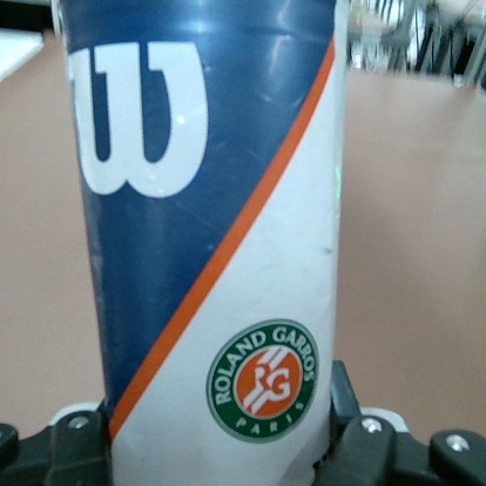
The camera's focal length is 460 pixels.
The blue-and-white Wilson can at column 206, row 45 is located 12.4 centimeters from the end effector's fingertips.
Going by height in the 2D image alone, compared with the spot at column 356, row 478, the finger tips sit higher.
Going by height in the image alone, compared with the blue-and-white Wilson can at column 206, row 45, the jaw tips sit lower.
